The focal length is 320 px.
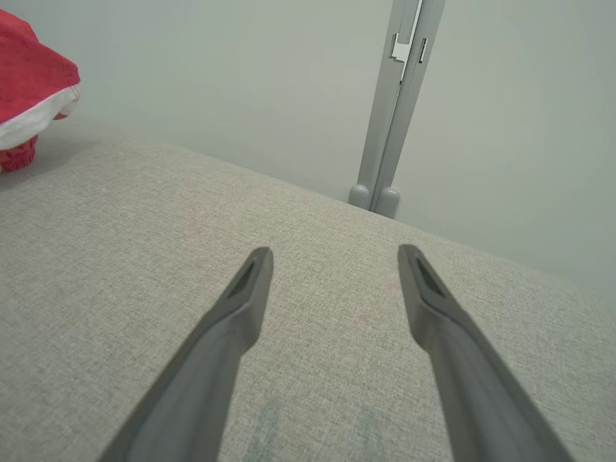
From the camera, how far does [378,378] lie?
0.163 m

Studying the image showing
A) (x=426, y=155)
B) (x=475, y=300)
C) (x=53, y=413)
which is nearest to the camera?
(x=53, y=413)

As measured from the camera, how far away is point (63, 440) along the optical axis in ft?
0.433

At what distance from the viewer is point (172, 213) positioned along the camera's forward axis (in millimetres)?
265

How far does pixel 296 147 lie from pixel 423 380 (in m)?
0.511

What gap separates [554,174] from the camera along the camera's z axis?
457 mm

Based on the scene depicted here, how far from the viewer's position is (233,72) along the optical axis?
584 mm

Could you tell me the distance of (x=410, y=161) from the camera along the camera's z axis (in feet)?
1.789

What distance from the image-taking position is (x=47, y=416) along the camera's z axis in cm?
13.9

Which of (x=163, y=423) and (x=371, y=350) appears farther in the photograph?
(x=371, y=350)

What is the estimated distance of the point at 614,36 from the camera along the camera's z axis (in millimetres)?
353

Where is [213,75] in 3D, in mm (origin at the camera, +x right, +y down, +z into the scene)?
(-178, -295, 603)

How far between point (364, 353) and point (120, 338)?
0.131 m

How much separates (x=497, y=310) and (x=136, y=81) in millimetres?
780

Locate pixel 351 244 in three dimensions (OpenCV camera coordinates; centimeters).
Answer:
(3.6, 1.1, 25.5)

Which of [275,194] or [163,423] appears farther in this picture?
[275,194]

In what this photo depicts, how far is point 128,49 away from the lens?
0.650 meters

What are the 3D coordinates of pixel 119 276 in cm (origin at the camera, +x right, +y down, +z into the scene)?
(-12.0, 2.9, 20.5)

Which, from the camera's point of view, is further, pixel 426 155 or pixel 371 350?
pixel 426 155

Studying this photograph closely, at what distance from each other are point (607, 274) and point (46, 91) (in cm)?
78.3

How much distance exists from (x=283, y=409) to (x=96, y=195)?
243 millimetres

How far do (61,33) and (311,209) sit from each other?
0.795 meters

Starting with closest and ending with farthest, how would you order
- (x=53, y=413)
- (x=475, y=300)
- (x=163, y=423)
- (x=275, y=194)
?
(x=163, y=423) < (x=53, y=413) < (x=475, y=300) < (x=275, y=194)
